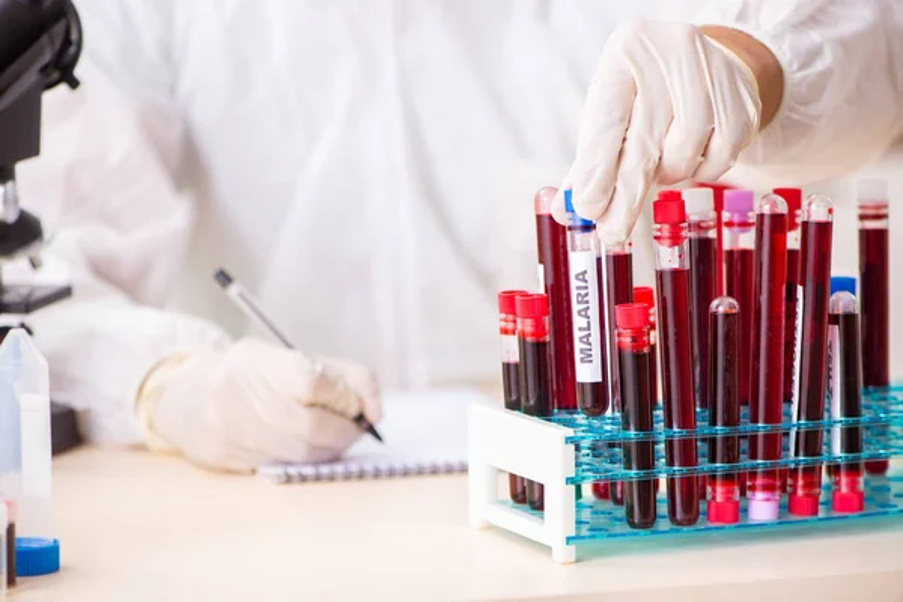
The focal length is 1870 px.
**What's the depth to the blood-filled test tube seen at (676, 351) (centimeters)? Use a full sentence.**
The blood-filled test tube seen at (676, 351) has a depth from the camera of 86.6 cm.

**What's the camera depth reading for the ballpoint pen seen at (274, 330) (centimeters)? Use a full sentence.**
In camera coordinates, the ballpoint pen seen at (274, 330) has a depth of 112.2 cm.

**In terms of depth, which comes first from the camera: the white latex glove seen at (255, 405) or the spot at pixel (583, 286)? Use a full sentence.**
Of the white latex glove seen at (255, 405) and the spot at pixel (583, 286), the shallower in depth is the spot at pixel (583, 286).

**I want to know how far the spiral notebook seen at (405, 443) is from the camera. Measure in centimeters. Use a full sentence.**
In camera coordinates, the spiral notebook seen at (405, 443) has a depth of 110.6 cm.

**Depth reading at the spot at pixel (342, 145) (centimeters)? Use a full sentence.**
The range from the camera to the spot at pixel (342, 145) is 135.6 cm.

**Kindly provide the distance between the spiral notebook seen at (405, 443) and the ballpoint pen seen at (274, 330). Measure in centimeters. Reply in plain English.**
Straight-line distance, the spiral notebook seen at (405, 443) to the ballpoint pen seen at (274, 330): 10.4 cm.

